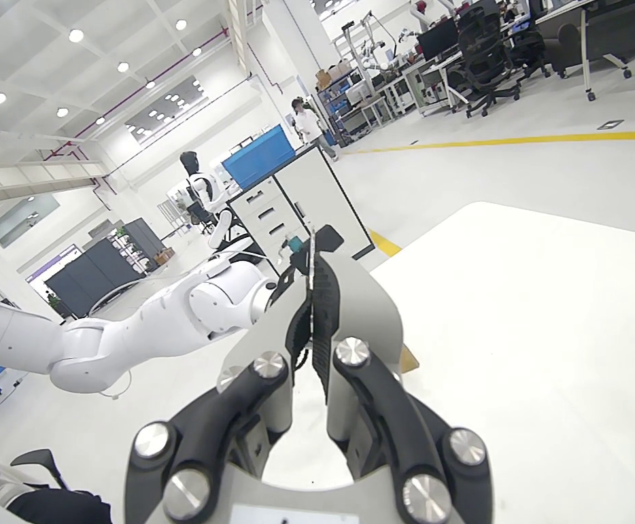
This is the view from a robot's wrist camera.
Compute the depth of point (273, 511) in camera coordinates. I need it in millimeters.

roughly 61 millimeters

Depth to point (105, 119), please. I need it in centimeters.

roughly 639.0 centimeters

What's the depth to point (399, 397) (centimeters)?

roughly 8.3 centimeters

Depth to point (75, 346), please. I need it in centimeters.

roughly 47.8 centimeters

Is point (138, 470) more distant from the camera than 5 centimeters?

yes

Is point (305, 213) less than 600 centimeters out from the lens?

yes

